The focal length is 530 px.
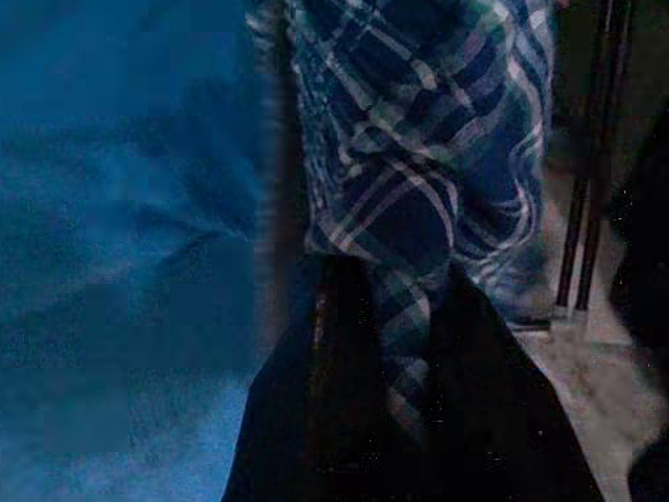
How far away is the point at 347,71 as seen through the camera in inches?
2.96

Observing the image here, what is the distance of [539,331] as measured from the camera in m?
0.840

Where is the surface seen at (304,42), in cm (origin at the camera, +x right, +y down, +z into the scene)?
(-0.5, -3.1, 8.1)

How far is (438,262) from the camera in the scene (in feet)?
0.238

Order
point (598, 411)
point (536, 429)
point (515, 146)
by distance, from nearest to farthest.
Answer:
point (536, 429) → point (515, 146) → point (598, 411)

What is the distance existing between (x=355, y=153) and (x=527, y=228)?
3.5 centimetres

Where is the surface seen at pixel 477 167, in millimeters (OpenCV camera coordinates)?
(21, -12, 79)

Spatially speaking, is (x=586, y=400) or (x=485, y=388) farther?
(x=586, y=400)

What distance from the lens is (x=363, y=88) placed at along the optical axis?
75 millimetres

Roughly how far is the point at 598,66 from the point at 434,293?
71.0cm

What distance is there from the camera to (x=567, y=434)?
62mm

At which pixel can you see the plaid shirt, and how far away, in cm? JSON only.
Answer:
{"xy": [422, 145], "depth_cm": 7.5}

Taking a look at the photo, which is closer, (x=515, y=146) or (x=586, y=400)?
(x=515, y=146)

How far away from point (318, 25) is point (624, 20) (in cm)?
70.1

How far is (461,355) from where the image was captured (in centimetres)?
6.7

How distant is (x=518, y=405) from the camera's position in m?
0.061

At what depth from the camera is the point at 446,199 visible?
0.074 meters

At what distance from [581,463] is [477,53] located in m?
0.052
